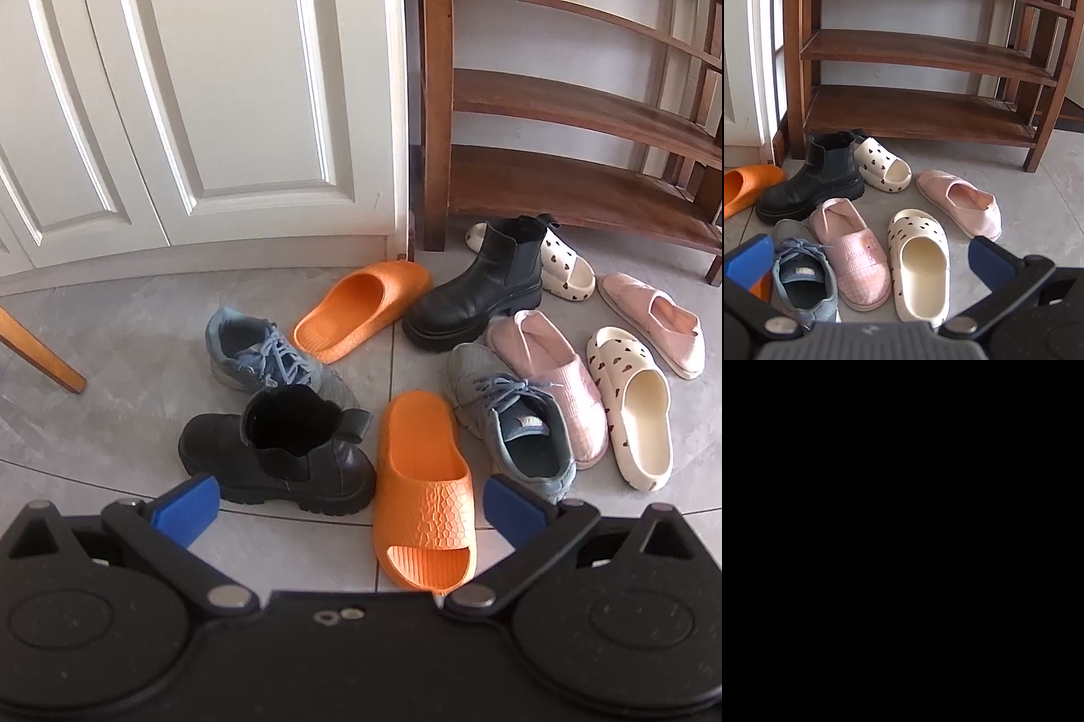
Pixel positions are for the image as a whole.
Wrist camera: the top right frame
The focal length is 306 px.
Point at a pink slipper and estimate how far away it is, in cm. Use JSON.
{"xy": [854, 253], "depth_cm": 48.4}
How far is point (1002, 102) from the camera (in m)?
0.975
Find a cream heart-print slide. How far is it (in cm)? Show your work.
Position in the image: (922, 265)
Endpoints: (891, 271), (950, 265)
Span in pixels = √((950 - 891)² + (271 - 265)²) = 59 px
Actual span ≈ 10.1 cm
Depth = focal length × actual span / span in pixels = 306 × 10.1 / 59 = 52.4 cm
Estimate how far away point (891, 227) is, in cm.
58.4
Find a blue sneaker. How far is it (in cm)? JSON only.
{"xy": [803, 273], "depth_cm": 41.7}
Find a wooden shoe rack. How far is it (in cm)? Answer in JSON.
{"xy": [917, 52], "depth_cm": 68.0}
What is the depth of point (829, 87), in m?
0.946
